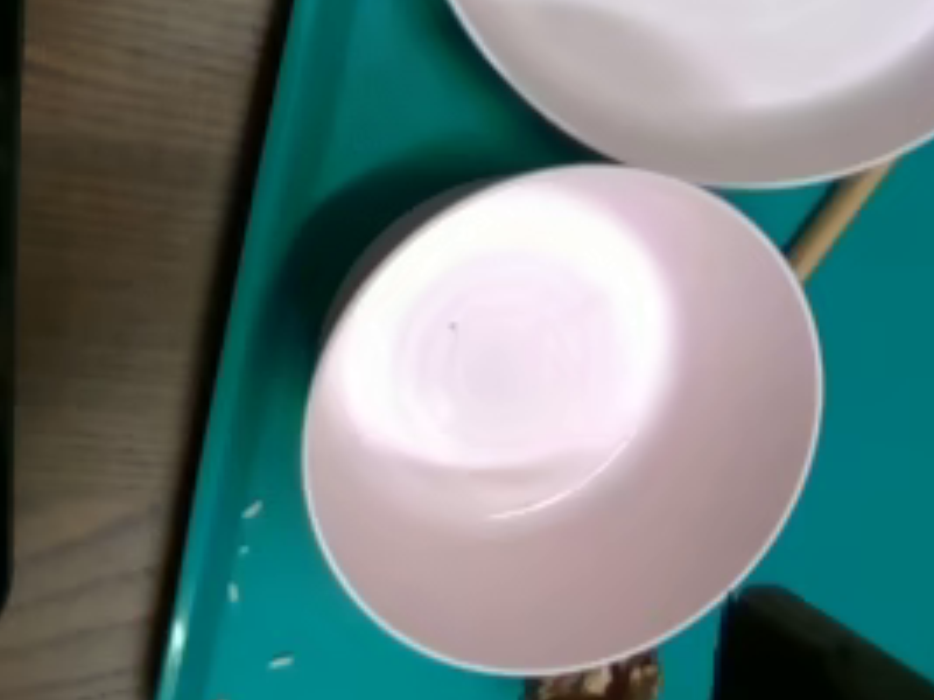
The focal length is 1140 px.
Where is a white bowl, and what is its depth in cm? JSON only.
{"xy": [568, 369], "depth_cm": 29.3}
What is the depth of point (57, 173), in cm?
26.2
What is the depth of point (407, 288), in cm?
27.7
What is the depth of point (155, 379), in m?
0.279
